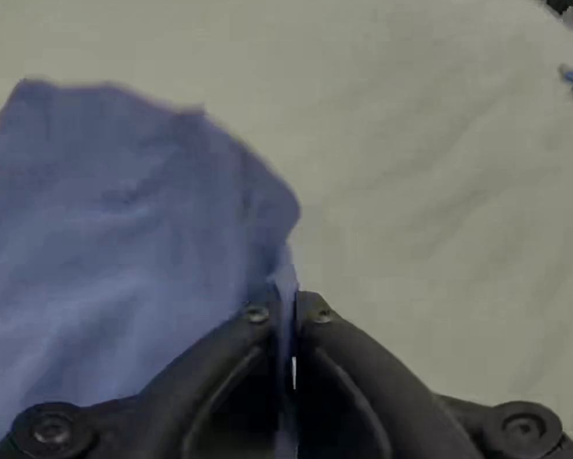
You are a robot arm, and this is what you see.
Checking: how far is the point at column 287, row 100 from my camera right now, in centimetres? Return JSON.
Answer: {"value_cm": 23.4}
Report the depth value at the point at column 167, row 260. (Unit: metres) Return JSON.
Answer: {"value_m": 0.150}
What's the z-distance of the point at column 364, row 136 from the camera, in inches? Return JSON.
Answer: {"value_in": 8.6}
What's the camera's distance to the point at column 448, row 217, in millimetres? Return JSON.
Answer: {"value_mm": 188}
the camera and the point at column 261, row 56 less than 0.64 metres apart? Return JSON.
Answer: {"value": true}
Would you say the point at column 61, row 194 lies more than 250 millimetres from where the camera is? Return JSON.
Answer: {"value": false}
